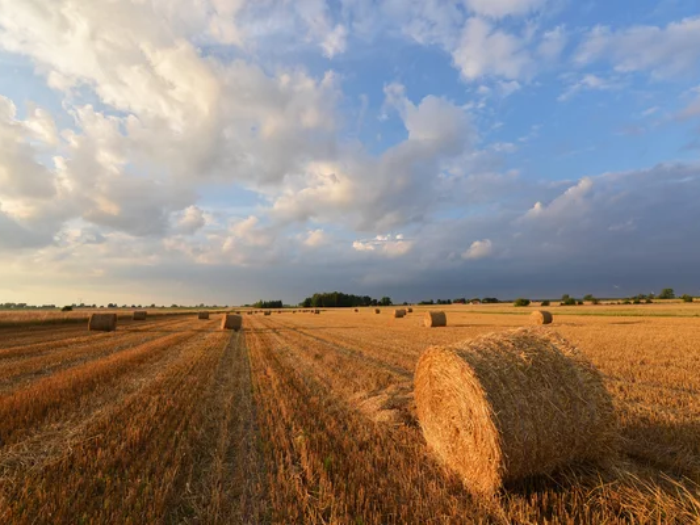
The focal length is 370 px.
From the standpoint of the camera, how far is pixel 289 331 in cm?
2696

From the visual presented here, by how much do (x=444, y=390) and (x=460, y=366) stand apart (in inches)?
22.7

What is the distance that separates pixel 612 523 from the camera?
3235 mm

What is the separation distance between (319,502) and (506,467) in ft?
6.66

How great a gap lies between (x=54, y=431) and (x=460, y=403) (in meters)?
6.30

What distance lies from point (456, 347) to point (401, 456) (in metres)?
1.63

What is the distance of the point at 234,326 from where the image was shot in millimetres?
28828

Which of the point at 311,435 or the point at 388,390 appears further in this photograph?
the point at 388,390

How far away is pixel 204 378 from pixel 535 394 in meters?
8.65

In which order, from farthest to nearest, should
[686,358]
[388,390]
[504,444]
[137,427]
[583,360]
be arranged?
1. [686,358]
2. [388,390]
3. [137,427]
4. [583,360]
5. [504,444]

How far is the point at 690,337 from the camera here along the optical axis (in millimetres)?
15761

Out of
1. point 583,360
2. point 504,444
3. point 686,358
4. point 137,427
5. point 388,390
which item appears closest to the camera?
point 504,444

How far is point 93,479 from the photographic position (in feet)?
14.1

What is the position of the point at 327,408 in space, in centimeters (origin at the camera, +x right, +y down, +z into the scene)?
(-42, 285, 717)

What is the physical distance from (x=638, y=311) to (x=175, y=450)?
51988mm

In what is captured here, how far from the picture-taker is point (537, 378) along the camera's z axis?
15.1 ft

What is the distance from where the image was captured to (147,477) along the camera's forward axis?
4.40 metres

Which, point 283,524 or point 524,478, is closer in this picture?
point 283,524

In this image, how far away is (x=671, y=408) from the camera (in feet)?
20.5

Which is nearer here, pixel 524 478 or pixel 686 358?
pixel 524 478

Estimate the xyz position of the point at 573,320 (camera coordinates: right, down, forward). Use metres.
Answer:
(19.31, 5.13, 31.36)

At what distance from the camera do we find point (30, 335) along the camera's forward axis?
79.1ft

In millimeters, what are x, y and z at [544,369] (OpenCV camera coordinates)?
(2519, 1397, 4708)
